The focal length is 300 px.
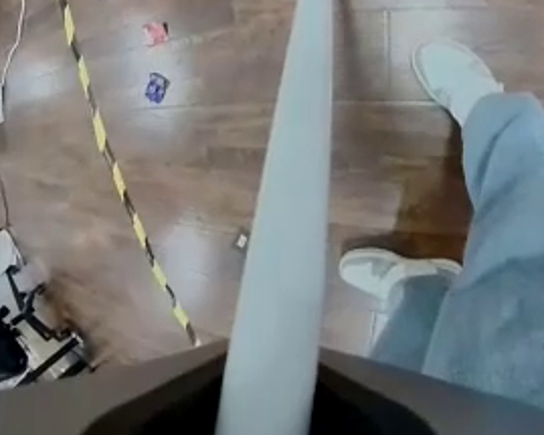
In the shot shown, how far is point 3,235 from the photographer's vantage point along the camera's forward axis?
5.308 ft

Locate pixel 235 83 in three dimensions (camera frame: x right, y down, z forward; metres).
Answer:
(-0.080, -0.290, 0.623)

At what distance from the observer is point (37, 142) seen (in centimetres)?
106.2

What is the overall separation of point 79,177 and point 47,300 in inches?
52.77

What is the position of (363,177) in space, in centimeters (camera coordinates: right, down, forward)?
(18.6, -8.1, 60.3)

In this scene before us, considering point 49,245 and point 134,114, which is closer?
point 134,114

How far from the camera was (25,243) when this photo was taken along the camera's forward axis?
1572mm

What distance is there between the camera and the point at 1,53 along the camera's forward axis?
37.84 inches

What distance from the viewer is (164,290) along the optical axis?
1068 mm

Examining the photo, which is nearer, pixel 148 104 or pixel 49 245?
pixel 148 104

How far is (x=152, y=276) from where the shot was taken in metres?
1.061

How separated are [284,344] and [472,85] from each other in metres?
0.495

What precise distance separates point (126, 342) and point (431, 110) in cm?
164.2

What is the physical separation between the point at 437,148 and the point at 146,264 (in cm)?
96.9

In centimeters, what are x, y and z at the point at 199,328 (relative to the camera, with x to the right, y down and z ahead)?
(-26.6, 41.2, 108.5)

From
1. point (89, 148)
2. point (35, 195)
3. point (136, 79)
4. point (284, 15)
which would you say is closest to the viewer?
point (284, 15)

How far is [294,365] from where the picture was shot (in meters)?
0.085

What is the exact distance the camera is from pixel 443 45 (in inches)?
16.88

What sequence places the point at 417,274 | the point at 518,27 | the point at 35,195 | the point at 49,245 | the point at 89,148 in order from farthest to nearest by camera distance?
the point at 49,245
the point at 35,195
the point at 89,148
the point at 417,274
the point at 518,27

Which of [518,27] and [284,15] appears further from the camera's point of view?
[284,15]

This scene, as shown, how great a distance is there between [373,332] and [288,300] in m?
0.779

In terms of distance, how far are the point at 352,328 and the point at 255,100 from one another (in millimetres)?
631

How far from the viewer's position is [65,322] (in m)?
1.783
